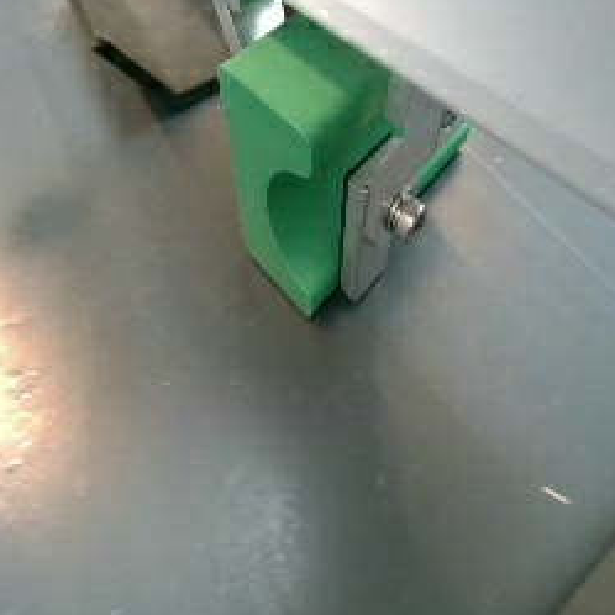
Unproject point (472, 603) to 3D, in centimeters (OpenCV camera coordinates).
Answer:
(4.3, 5.8, 10.1)

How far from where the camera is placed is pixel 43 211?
0.165 meters

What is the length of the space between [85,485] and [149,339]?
0.040 meters

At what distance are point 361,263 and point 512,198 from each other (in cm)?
7.8

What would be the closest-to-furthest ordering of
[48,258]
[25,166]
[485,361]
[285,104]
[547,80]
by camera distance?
1. [547,80]
2. [285,104]
3. [485,361]
4. [48,258]
5. [25,166]

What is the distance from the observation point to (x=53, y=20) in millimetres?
234

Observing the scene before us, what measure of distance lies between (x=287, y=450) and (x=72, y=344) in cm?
8.3

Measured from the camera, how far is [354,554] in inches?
4.19

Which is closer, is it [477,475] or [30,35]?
[477,475]

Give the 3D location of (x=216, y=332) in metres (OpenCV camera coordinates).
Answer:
(-0.033, 0.007, 0.138)

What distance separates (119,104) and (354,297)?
0.487 ft

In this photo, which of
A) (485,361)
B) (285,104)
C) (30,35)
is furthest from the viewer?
(30,35)

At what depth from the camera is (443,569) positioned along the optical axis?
10.4 centimetres

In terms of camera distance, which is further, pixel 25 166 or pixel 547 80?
pixel 25 166

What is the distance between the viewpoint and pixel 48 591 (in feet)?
0.339

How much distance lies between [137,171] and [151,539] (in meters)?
0.122

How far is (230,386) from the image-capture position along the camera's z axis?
0.422 ft

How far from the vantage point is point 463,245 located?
0.501 ft

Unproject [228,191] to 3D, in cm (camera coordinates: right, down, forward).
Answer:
(-3.5, -3.8, 16.8)

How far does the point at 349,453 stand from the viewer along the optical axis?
0.118m

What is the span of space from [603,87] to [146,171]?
16.7 cm

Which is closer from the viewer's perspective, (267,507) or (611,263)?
(267,507)

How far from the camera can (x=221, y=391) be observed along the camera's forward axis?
12.8cm
